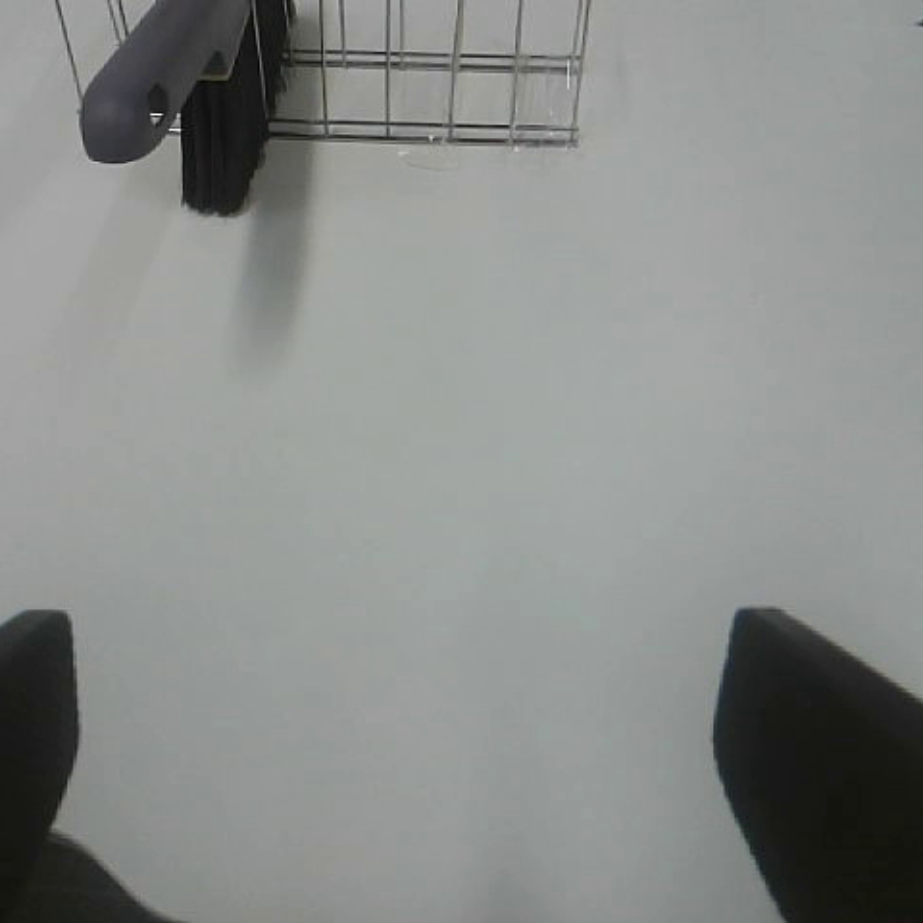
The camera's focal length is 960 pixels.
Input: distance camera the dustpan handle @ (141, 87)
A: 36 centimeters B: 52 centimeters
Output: A
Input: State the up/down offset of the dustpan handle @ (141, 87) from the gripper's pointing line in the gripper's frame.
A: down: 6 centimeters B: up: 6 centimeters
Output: B
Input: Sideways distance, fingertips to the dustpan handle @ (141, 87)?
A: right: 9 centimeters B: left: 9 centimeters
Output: B
